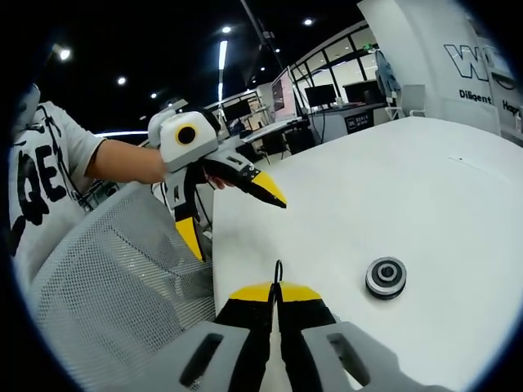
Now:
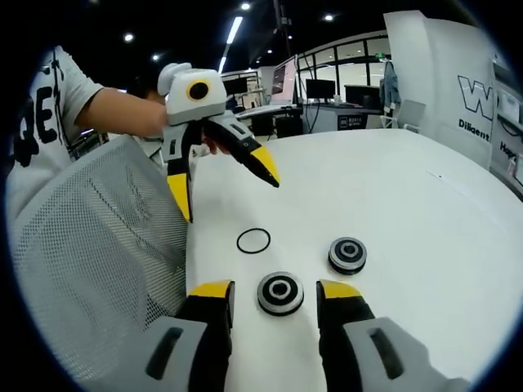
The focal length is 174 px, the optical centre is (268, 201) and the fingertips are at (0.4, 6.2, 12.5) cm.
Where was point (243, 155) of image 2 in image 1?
[246, 184]
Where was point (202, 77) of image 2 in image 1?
[186, 122]
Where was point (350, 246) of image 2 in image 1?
[387, 267]
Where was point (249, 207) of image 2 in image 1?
[268, 235]
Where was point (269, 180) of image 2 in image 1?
[276, 203]
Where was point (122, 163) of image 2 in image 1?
[137, 210]
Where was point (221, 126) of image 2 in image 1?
[218, 162]
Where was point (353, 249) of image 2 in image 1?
[391, 271]
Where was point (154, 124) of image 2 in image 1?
[157, 172]
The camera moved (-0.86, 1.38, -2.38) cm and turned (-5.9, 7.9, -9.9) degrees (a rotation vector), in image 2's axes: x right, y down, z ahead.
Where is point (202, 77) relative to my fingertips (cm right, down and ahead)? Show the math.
Match in image 1: (186, 122)
Lens distortion: too large to triangulate
Estimated depth ≈ 14.7 cm
Right of the camera ≈ -7.4 cm
Down from the camera ≈ -13.7 cm
From the fingertips = (right, down, depth) - fingertips = (-7.4, -13.7, 14.7) - (0.4, 6.2, 12.5) = (-7.8, -19.9, 2.2) cm
Would closing now pinch that exact spot? no
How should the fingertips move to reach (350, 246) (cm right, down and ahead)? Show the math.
Match in image 1: (387, 267)
Lens distortion: too large to triangulate
Estimated depth ≈ 16.7 cm
Right of the camera ≈ 8.7 cm
Down from the camera ≈ 4.8 cm
From the fingertips = (right, down, depth) - fingertips = (8.7, 4.8, 16.7) - (0.4, 6.2, 12.5) = (8.3, -1.4, 4.2) cm
Would closing now pinch that exact spot? no
